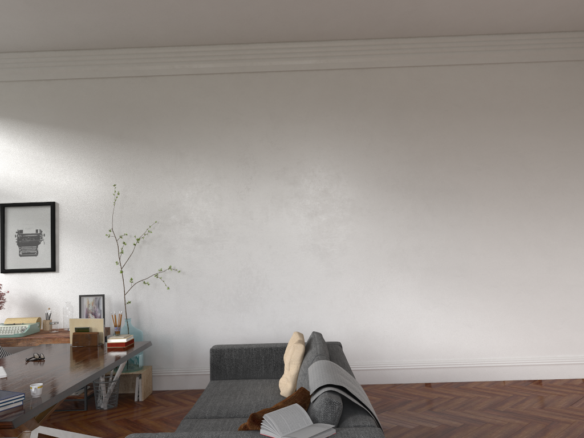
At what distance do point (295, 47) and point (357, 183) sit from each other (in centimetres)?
176

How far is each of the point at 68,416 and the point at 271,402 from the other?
235 centimetres

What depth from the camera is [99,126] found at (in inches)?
234

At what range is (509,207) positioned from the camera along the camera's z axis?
19.1 ft

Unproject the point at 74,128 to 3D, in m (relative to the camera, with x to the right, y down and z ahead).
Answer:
(-2.56, -1.20, 5.96)

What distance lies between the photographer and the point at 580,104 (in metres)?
5.88

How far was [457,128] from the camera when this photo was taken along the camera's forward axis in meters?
5.89

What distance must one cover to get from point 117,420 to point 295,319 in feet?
6.98

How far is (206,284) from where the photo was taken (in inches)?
230

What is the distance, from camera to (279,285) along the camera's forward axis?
583cm

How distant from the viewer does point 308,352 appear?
3.97 meters

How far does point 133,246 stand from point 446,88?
4082mm

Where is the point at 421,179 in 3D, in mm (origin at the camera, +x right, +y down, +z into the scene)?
(1505, -581, 5864)

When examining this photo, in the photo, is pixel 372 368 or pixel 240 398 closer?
pixel 240 398

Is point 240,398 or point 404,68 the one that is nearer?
point 240,398

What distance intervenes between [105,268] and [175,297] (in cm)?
89

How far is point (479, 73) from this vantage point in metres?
5.92

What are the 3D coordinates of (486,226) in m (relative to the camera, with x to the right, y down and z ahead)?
(2.24, -0.04, 5.83)

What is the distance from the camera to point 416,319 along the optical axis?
5786mm

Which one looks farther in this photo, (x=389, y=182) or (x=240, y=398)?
(x=389, y=182)

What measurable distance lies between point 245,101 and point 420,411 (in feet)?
12.6
